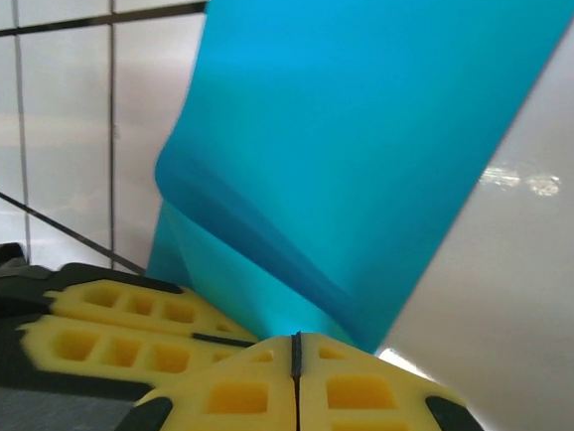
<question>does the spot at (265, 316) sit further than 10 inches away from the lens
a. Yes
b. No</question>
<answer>b</answer>
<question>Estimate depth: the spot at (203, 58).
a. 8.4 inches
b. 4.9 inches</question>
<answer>b</answer>
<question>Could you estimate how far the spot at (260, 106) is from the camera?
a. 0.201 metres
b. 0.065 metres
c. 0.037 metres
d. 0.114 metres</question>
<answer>d</answer>
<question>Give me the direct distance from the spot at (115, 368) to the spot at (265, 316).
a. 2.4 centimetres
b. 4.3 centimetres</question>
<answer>b</answer>
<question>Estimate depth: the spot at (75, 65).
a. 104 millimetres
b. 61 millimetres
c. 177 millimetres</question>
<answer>c</answer>
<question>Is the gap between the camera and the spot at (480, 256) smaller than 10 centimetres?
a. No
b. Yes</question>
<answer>b</answer>
